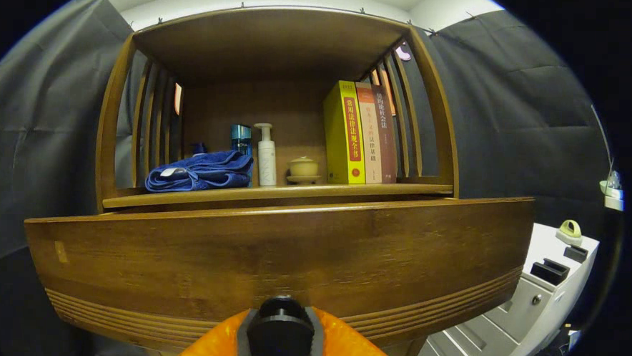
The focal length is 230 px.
how far away is pixel (216, 228) from pixel (290, 111)
(Unit: mm) Tell me briefly. Somewhere around 582 mm.
what depth is pixel (216, 228) at
(Unit: mm) Tell me briefly. It's roughly 137 mm from the lens.
Pixel (290, 111) vs pixel (244, 300): is the first one nearer the camera? nope
How much distance separates the camera from pixel (107, 315) (mm)? Tell me briefly. It's about 106 mm away.
Based on this photo, what's the distance between pixel (91, 255) and pixel (107, 315) (mm)? Tell me briefly. roughly 67 mm
Please report the distance between the lens and pixel (338, 124). (Unit: mm) Tell me briefly. I'd estimate 535 mm.
